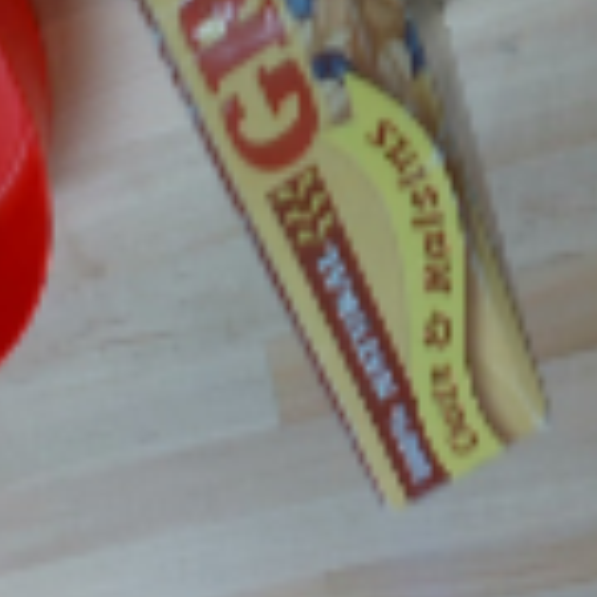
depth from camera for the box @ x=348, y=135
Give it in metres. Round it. 0.13 m
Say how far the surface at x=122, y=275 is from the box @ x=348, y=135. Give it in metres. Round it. 0.19 m
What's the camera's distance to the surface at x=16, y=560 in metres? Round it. 0.37 m
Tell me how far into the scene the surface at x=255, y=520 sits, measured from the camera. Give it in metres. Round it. 0.37 m
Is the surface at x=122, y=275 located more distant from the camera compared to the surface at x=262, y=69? Yes
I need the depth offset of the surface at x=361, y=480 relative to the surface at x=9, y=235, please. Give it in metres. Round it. 0.08 m
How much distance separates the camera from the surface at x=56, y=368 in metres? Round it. 0.32 m
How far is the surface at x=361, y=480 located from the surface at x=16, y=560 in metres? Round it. 0.16 m
